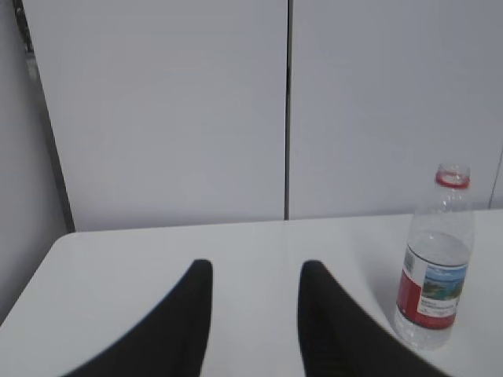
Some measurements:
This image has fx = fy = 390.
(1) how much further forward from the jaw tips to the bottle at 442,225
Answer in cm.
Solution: roughly 25.3cm
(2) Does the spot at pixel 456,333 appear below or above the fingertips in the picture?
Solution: below
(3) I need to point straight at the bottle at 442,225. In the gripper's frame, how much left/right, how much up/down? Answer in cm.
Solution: right: 19.0cm / down: 11.4cm
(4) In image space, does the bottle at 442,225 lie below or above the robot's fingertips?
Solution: above
